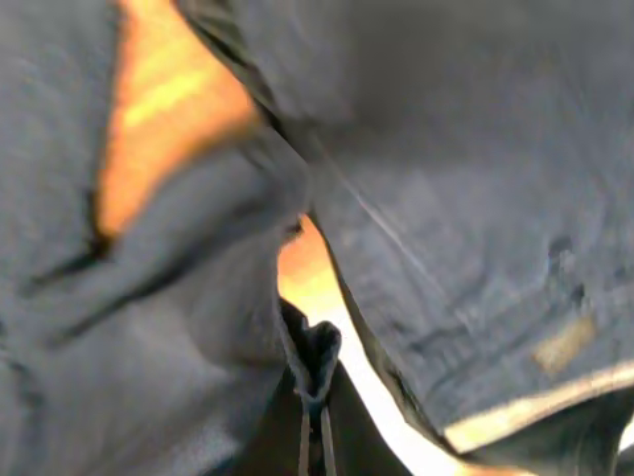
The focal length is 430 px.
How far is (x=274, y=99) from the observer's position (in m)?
0.269

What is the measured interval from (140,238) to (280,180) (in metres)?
0.105

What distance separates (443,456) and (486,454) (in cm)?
2.5

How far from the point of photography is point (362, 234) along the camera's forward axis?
9.59 inches

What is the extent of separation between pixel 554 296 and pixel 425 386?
0.276ft

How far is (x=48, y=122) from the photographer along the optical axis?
324 millimetres

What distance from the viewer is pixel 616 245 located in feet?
0.739

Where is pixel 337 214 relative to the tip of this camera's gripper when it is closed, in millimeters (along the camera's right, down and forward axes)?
(13, -48, 155)

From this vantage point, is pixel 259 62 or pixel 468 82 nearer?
pixel 468 82

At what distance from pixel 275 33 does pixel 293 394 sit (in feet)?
0.806

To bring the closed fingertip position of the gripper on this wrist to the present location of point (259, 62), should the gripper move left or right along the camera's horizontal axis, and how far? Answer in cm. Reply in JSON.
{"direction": "left", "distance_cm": 3.6}

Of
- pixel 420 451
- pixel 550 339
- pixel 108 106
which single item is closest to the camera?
pixel 550 339

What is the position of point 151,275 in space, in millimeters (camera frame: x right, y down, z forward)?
(-108, 24, 278)

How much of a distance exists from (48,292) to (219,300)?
136 millimetres

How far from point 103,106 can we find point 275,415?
31.5 centimetres

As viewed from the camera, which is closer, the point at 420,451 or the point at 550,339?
the point at 550,339

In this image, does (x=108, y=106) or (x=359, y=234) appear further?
(x=108, y=106)

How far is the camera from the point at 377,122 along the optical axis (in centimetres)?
24.2

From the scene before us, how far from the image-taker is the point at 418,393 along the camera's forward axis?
9.38 inches

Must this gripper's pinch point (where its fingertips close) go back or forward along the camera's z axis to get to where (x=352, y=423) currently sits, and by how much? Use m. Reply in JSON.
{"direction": "back", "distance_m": 0.028}

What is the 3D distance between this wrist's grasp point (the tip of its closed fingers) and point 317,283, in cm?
18.8

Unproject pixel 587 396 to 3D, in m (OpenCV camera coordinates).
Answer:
(0.149, 0.087, 0.236)

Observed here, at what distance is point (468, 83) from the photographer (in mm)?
236

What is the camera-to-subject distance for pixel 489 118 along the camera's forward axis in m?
0.234

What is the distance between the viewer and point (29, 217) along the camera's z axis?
1.061 feet

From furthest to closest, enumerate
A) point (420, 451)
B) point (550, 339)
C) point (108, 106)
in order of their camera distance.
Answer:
point (108, 106), point (420, 451), point (550, 339)

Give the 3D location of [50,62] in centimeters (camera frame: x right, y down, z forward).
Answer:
(-20.1, -13.2, 31.8)
